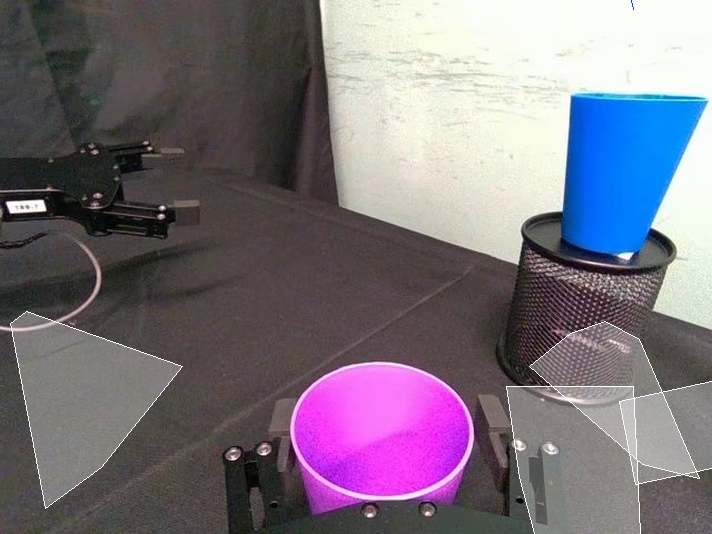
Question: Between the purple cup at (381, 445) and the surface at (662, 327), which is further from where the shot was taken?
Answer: The surface at (662, 327).

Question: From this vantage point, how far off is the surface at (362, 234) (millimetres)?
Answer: 524 mm.

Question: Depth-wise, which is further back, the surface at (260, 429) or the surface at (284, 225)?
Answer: The surface at (284, 225).

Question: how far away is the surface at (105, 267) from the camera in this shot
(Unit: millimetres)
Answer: 446 mm.

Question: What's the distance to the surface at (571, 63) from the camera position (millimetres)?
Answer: 594 mm.

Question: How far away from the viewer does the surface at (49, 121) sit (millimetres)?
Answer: 632 mm.

